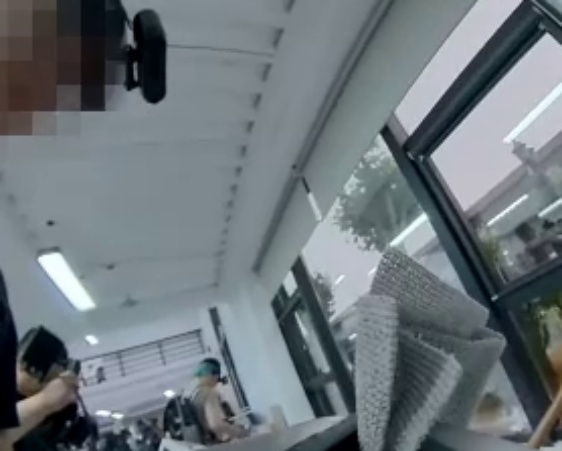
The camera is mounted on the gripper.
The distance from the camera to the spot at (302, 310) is 2.89m.
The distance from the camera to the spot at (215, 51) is 1.88m.
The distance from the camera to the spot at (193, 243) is 3.51m.
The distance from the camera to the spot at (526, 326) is 0.97m.
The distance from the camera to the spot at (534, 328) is 0.94m.
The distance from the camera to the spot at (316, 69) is 1.77m.
